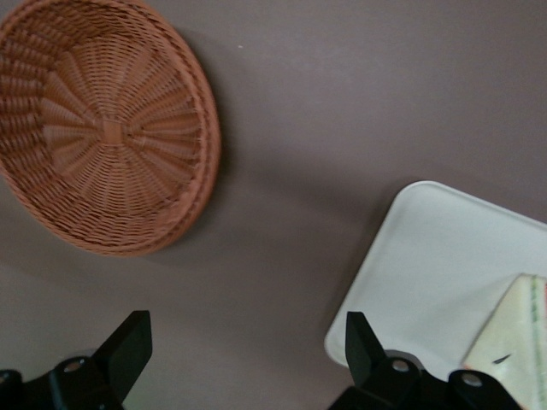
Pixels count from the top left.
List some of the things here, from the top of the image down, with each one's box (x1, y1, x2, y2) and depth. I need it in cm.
1. brown wicker basket: [0, 0, 221, 255]; 40.6 cm
2. white plastic tray: [325, 181, 547, 379]; 38.9 cm

